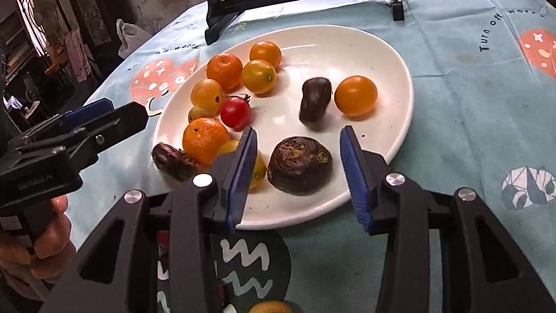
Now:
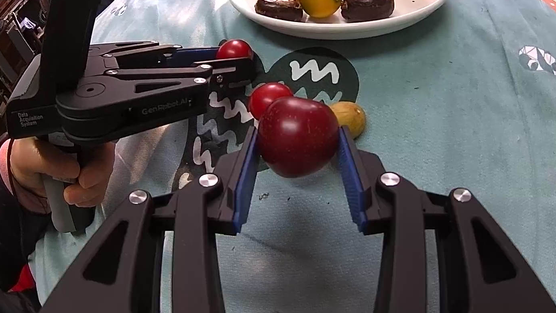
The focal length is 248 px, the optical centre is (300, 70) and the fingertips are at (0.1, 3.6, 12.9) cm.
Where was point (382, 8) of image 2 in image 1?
[316, 177]
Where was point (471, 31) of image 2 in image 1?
[441, 163]
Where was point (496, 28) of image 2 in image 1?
[474, 151]
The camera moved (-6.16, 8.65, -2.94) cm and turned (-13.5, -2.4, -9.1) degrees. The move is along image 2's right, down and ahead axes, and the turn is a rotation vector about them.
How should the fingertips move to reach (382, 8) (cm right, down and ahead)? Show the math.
Same point in image 1: (316, 177)
Lens distortion: too large to triangulate
Depth by eye ≈ 19.6 cm
Right of the camera ≈ 6.9 cm
Down from the camera ≈ -5.2 cm
From the fingertips = (right, down, depth) - fingertips = (6.9, -5.2, 19.6) - (0.1, 3.6, 12.9) = (6.8, -8.8, 6.7) cm
Would the fingertips close on that exact spot? no
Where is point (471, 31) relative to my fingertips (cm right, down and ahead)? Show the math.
Same point in image 1: (441, 163)
Lens distortion: too large to triangulate
Depth by eye ≈ 19.5 cm
Right of the camera ≈ 16.5 cm
Down from the camera ≈ -3.8 cm
From the fingertips = (right, down, depth) - fingertips = (16.5, -3.8, 19.5) - (0.1, 3.6, 12.9) = (16.4, -7.4, 6.6) cm
Would the fingertips close on that exact spot? no
